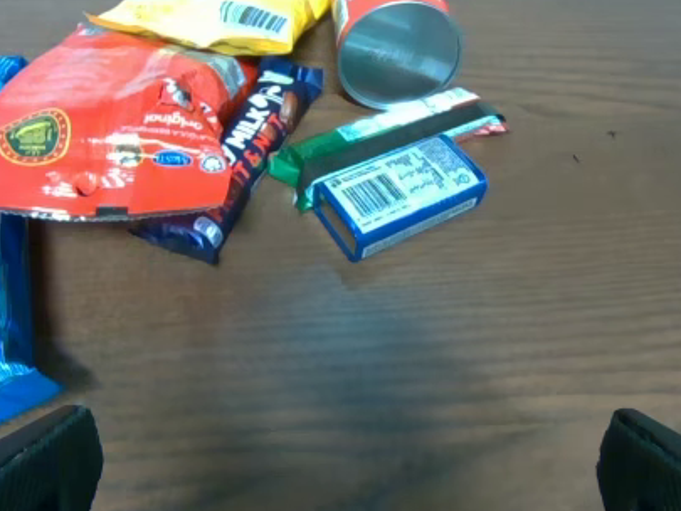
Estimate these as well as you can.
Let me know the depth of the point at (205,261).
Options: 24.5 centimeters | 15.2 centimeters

24.5 centimeters

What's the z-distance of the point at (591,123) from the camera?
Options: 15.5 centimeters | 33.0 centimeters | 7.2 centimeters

33.0 centimeters

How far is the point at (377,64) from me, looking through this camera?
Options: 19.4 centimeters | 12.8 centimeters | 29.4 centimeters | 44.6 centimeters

29.4 centimeters

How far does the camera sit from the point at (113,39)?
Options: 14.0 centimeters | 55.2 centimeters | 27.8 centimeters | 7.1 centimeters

27.8 centimeters

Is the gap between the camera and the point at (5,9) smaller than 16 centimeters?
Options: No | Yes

No

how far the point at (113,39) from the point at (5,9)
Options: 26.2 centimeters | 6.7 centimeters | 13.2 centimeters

13.2 centimeters

